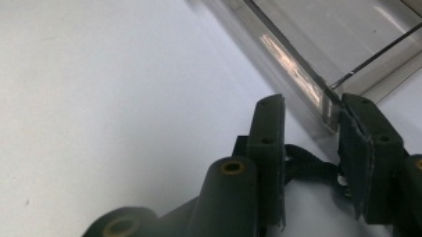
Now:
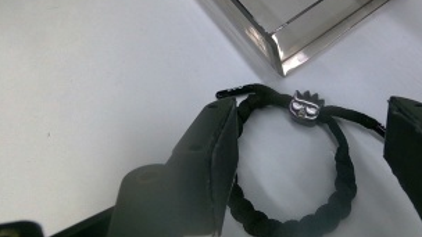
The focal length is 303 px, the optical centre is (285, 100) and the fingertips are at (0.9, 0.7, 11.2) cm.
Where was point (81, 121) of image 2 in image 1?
[69, 185]
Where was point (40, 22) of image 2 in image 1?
[32, 56]
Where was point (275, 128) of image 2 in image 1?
[317, 207]
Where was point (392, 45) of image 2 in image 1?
out of view
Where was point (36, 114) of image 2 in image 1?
[15, 174]
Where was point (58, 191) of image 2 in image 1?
out of view
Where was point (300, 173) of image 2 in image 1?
out of view
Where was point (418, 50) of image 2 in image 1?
out of view
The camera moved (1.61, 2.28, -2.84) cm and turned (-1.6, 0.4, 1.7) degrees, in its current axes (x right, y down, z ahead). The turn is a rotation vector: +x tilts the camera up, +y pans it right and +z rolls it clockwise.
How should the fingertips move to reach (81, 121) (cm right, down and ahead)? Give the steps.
Match in image 1: (69, 185)
Lens distortion: small
Without the rotation = (69, 185) rotated by (1.6, -0.4, -1.7) degrees = (70, 183)
Shift in y = 183 - 121 = 62 px
Pixels from centre = 183 - 100 = 83 px
Depth = (focal length · move down - pixels from centre · move ahead) / shift = (303 · 2.28 - 83 · (-2.84)) / 62 = (690.84 - (-235.72)) / 62 = 926.56 / 62 = 14.9 cm
Right of the camera = (x - centre x) · depth / focal length = (81 - 285) · 14.9 / 303 = -10.0 cm
Down from the camera = (y - centre y) · depth / focal length = (121 - 100) · 14.9 / 303 = 1.0 cm
From the fingertips = (right, down, depth) - fingertips = (-10.0, 1.0, 14.9) - (0.9, 0.7, 11.2) = (-10.9, 0.3, 3.7) cm
Is that point where the fingertips would close? no
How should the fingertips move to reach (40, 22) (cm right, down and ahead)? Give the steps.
Match in image 1: (32, 56)
Lens distortion: small
Without the rotation = (32, 56) rotated by (1.6, -0.4, -1.7) degrees = (26, 55)
Shift in y = 55 - 22 = 33 px
Pixels from centre = 55 - 100 = -45 px
Depth = (focal length · move down - pixels from centre · move ahead) / shift = (303 · 2.28 - (-45) · (-2.84)) / 33 = (690.84 - 127.8) / 33 = 563.04 / 33 = 17.1 cm
Right of the camera ≈ -14.0 cm
Down from the camera ≈ -4.5 cm
From the fingertips = (right, down, depth) - fingertips = (-14.0, -4.5, 17.1) - (0.9, 0.7, 11.2) = (-14.9, -5.2, 5.9) cm
Is that point where the fingertips would close? no
